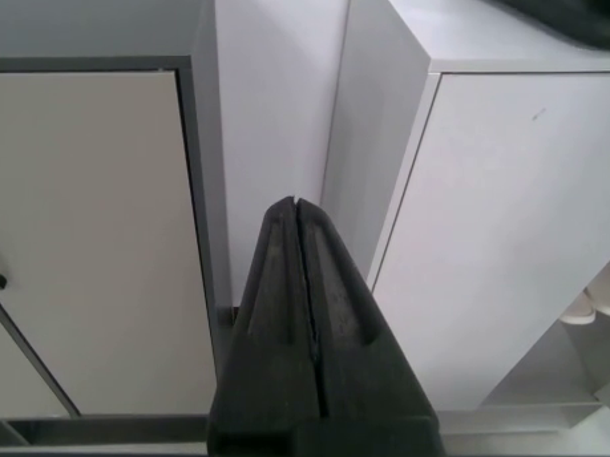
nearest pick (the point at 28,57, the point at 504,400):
The point at 28,57
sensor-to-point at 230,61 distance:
586 millimeters
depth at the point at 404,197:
407 millimeters
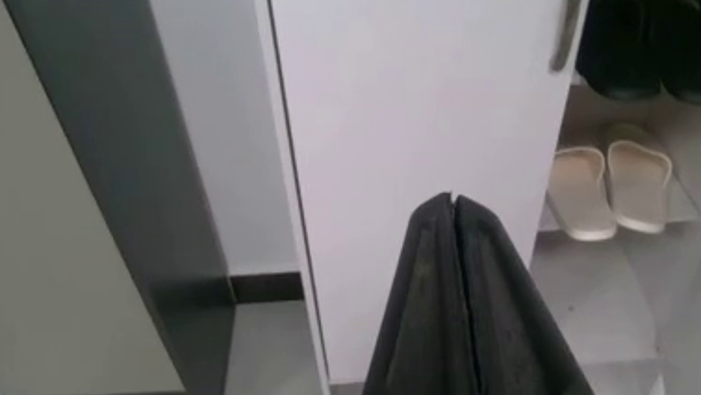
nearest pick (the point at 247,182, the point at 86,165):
The point at 86,165
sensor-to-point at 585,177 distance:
773 millimeters
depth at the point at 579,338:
850 millimeters
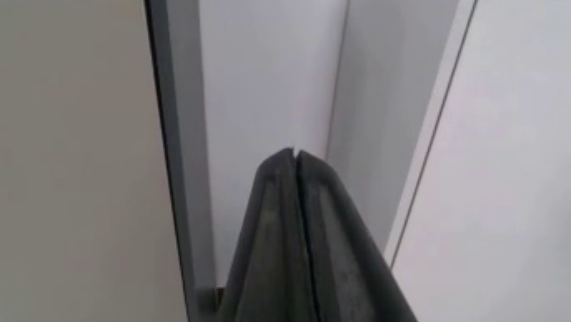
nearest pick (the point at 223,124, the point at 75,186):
The point at 75,186
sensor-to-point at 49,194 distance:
409 millimeters
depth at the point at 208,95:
701 millimeters
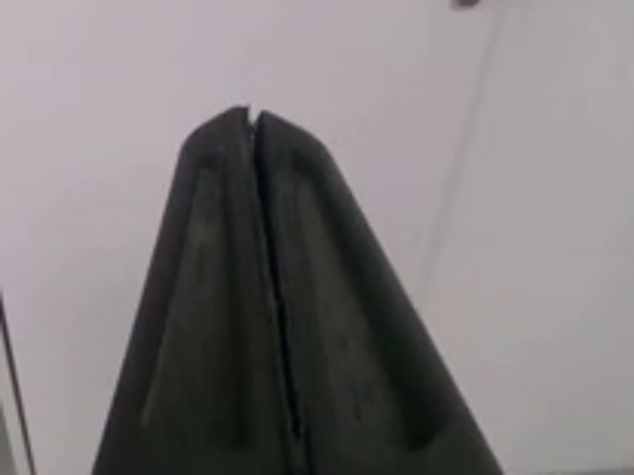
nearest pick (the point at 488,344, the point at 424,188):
The point at 424,188
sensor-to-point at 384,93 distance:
502 millimeters
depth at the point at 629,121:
557 millimeters
